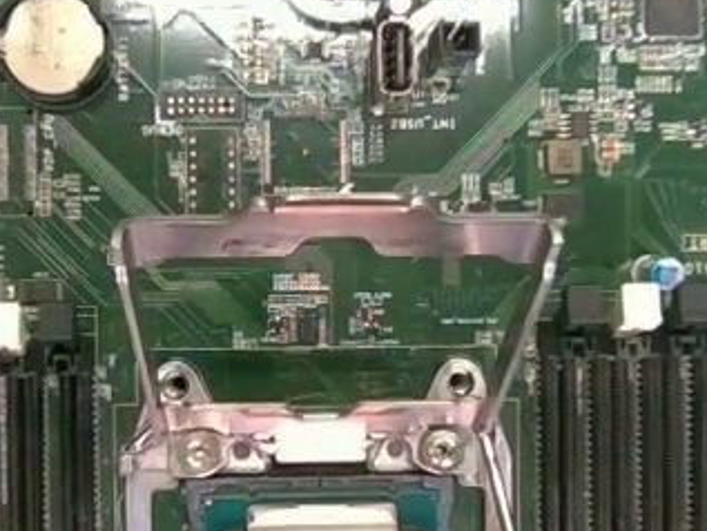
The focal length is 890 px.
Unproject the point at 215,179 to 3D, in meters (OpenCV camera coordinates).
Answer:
(-0.028, -0.017, 0.174)

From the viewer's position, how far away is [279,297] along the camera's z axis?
174 millimetres

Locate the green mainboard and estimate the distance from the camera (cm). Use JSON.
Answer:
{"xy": [685, 155], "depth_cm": 18.4}

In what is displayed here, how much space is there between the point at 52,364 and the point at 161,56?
64 millimetres

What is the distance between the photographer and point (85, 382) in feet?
0.551

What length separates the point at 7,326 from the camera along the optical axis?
151mm

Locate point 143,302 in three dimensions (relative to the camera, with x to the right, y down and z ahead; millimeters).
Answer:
(-41, 7, 170)

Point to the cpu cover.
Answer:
[328,219]

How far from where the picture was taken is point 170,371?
0.171m

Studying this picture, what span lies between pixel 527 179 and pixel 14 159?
102 mm

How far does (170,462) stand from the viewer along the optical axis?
0.167 metres

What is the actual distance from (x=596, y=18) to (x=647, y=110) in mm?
21

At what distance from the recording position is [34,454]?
0.165 metres

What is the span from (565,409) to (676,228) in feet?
0.140

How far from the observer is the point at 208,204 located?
0.572 feet

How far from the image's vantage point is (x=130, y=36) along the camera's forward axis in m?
0.174
